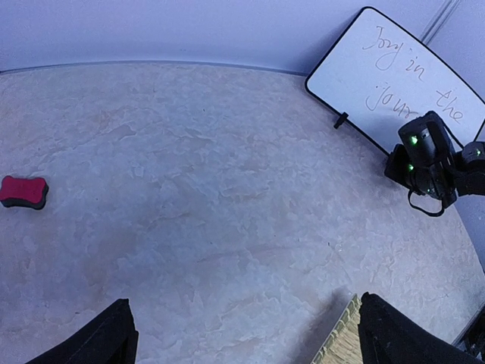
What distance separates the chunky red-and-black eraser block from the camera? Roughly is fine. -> Around 0.26 meters
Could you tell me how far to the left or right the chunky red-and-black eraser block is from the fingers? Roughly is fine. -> 0.28 meters to the left
